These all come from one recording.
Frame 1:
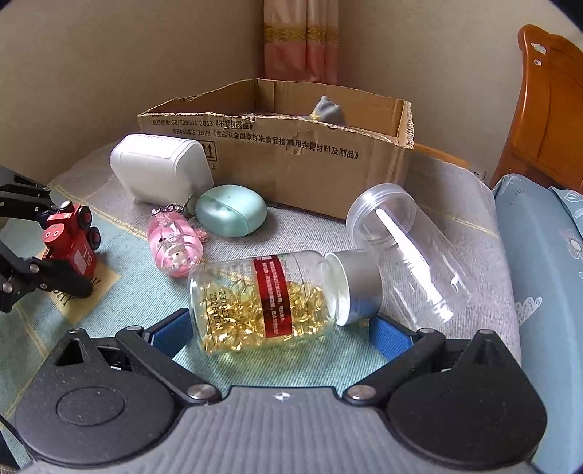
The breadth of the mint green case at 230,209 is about 5.8 cm.
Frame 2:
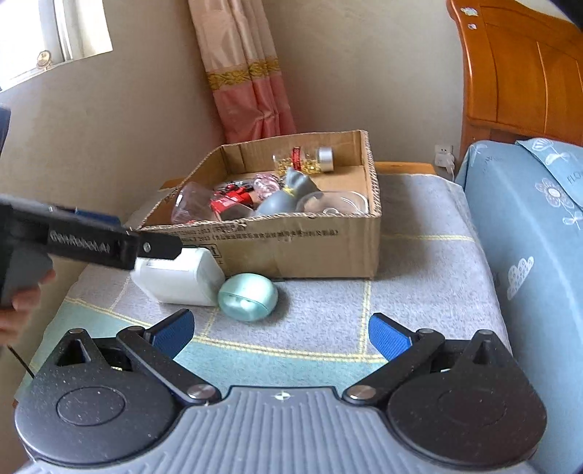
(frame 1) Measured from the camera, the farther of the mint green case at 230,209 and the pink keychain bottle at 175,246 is the mint green case.
